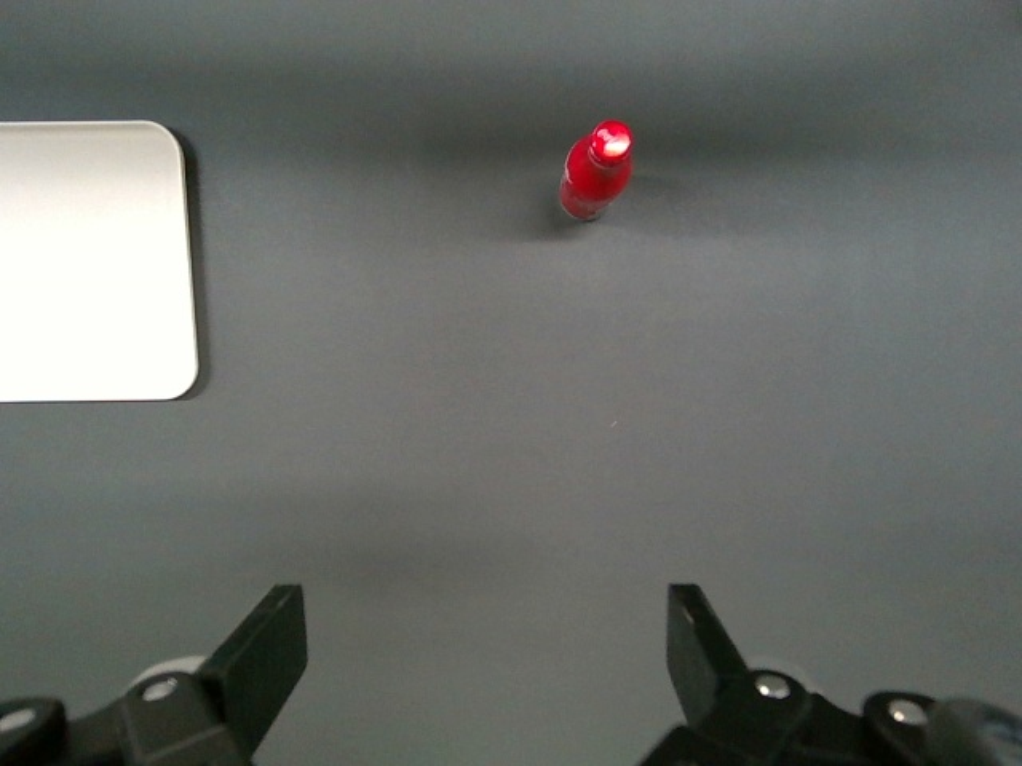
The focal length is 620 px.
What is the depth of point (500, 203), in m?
0.59
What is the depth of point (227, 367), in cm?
60.7
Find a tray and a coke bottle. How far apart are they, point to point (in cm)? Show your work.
Tray: pixel (98, 265), depth ≈ 59.5 cm
Coke bottle: pixel (596, 173), depth ≈ 44.2 cm
Difference across the image ≈ 46.8 cm
Depth difference = 59.5 - 44.2 = 15.3 cm
Straight-line distance = √(difference across the image² + depth difference²) = √(46.8² + 15.3²) = 49.2 cm
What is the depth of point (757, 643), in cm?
63.7
